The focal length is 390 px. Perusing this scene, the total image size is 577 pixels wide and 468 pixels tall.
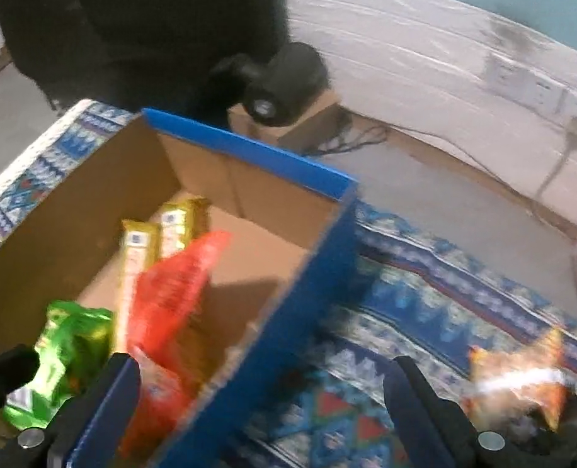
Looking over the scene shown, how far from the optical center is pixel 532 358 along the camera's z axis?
222mm

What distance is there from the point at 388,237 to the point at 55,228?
298 millimetres

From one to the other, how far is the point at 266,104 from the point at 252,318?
24.47 inches

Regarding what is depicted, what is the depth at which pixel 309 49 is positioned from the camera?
0.889 m

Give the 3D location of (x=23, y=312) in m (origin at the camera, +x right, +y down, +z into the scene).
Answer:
(-0.244, 0.070, 0.294)

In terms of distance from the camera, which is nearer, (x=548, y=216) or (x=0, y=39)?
(x=548, y=216)

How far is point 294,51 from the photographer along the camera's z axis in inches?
34.66

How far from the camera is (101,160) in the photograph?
1.055ft

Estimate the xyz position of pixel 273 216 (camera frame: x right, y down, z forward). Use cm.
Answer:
(-1.3, -1.5, 34.2)

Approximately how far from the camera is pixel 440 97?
0.791m

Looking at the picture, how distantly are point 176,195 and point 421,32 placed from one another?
2.051 feet

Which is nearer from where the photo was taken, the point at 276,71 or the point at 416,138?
the point at 276,71

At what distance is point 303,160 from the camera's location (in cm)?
26.3

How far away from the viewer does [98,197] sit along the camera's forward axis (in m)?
0.333

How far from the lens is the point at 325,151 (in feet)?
3.168

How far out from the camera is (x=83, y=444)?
0.067 meters

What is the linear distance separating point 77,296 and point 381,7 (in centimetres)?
77.9

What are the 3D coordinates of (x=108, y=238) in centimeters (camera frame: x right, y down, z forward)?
(-18.0, 0.3, 35.9)

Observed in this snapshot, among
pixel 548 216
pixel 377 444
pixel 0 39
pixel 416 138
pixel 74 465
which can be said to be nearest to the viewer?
pixel 74 465

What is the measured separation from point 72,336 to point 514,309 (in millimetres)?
369

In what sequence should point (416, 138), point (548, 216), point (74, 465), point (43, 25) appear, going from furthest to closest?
point (416, 138), point (548, 216), point (43, 25), point (74, 465)

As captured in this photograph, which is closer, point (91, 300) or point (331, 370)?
point (331, 370)

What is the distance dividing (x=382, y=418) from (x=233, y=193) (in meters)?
0.234
